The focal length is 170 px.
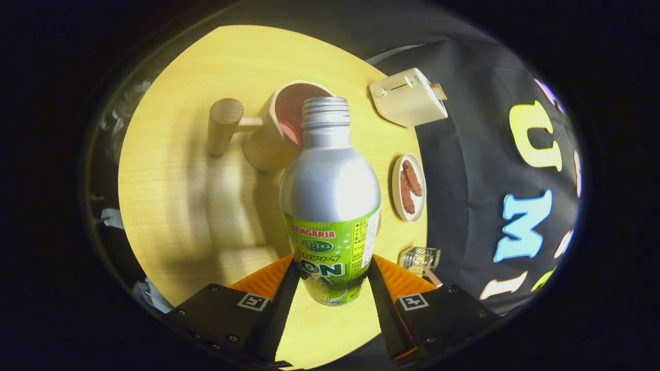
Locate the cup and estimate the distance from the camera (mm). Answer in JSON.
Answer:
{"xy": [281, 129], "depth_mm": 133}

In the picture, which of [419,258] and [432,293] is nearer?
[432,293]

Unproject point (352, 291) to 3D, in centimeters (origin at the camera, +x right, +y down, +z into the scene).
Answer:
(1.6, 10.0, 12.3)

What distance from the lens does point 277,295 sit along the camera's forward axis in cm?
8.0

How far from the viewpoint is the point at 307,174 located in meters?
0.082

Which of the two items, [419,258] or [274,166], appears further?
[419,258]

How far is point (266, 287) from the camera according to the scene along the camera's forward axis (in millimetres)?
87

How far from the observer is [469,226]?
498mm

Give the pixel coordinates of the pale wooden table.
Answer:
[185, 206]

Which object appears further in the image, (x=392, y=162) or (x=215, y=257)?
(x=392, y=162)

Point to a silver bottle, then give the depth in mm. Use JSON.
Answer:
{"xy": [330, 185], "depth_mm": 80}

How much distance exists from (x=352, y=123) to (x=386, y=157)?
136 millimetres

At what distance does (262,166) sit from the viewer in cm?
20.9

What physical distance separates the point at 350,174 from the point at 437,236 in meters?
0.708

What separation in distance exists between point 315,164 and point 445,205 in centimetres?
68.2

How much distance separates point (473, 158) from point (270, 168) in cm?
69.2

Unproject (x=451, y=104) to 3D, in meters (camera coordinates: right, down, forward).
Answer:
(0.509, -0.438, 0.500)

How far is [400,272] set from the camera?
0.106m

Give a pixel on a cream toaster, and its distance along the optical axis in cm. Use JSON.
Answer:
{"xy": [407, 98], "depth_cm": 33.3}

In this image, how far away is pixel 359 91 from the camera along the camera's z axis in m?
0.388

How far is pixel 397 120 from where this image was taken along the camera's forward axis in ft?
1.424
